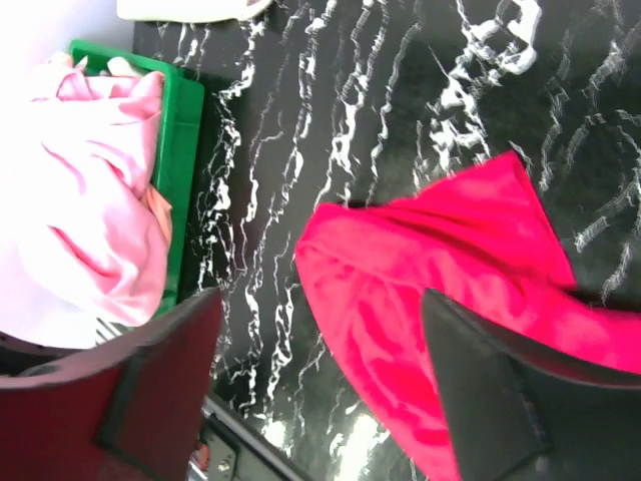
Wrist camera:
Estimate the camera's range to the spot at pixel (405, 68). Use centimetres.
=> About 34.4 centimetres
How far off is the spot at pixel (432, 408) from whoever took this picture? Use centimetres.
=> About 34.5 centimetres
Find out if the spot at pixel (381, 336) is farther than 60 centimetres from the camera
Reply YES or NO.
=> NO
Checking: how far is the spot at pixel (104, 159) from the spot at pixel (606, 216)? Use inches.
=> About 19.1 inches
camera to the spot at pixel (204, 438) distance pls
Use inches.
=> About 23.4 inches
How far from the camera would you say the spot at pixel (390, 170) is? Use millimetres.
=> About 367 millimetres
